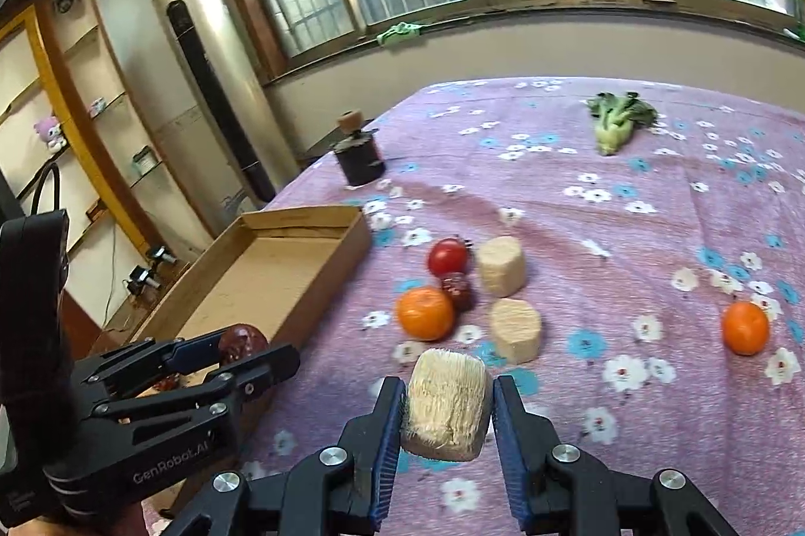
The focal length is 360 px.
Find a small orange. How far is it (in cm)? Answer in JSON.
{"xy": [745, 325], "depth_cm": 15.9}
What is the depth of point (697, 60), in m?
0.781
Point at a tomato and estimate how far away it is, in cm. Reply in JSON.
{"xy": [451, 254], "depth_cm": 26.6}
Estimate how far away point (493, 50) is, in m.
1.129
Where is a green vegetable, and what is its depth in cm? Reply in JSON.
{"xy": [617, 113], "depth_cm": 37.2}
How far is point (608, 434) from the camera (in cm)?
16.7
